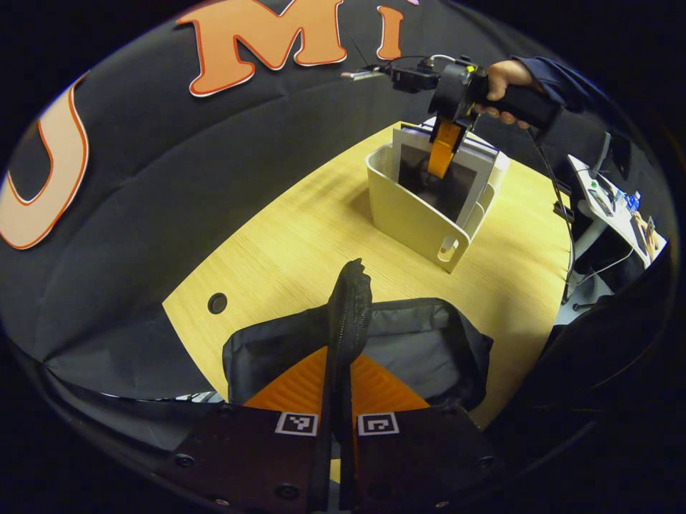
Q: Estimate depth: point x=165, y=270.
Options: 42.6cm | 166.1cm | 327.9cm | 84.1cm
A: 42.6cm
Q: Report the depth value at point x=265, y=213.
Options: 58.5cm | 40.4cm
A: 58.5cm
Q: What distance is point x=513, y=305 from the camera at?
Options: 38.7cm | 101.6cm | 62.7cm | 164.6cm
A: 38.7cm
Q: Point x=396, y=387 nearer to the lens than point x=401, y=360?
Options: No | Yes
A: Yes
